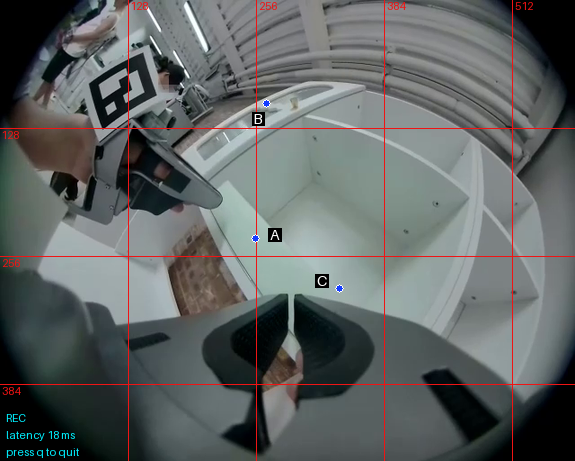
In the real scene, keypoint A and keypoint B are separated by 476 millimetres, point to point.
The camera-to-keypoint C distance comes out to 326 millimetres.
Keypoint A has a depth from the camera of 165 millimetres.
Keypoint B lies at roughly 357 millimetres from the camera.
